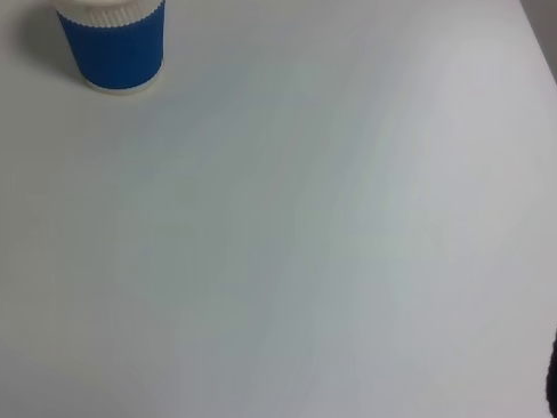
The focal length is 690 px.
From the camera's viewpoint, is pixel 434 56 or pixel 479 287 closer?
pixel 479 287

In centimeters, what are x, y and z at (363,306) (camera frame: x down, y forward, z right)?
(5.2, 37.2, 4.5)

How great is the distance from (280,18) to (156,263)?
0.750 feet

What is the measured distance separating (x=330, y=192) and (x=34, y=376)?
0.194m

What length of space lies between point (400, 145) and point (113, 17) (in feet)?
0.634

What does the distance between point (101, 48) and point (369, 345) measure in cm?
23.7

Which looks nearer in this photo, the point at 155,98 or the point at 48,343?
the point at 48,343

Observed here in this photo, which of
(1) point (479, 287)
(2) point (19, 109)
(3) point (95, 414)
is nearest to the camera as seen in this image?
(3) point (95, 414)

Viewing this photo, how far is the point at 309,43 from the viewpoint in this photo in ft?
1.635

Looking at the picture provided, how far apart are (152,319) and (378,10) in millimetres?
301

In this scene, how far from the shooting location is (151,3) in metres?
0.408

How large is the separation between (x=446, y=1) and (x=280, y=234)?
0.256 m

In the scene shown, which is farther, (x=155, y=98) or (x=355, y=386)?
(x=155, y=98)

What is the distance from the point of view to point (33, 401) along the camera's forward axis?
0.329 meters

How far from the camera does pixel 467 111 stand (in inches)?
18.31

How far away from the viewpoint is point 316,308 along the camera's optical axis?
0.369m

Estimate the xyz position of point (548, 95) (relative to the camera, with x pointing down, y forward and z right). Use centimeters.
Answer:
(-7.7, 47.9, 18.3)

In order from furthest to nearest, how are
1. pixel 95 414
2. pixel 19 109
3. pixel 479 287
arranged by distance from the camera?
pixel 19 109 > pixel 479 287 > pixel 95 414

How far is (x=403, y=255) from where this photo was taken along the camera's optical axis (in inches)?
15.49

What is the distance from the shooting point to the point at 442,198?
16.53 inches

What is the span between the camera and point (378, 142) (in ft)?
1.457

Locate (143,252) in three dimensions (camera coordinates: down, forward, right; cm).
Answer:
(2.5, 38.3, -7.6)

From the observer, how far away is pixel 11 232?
1.262 ft
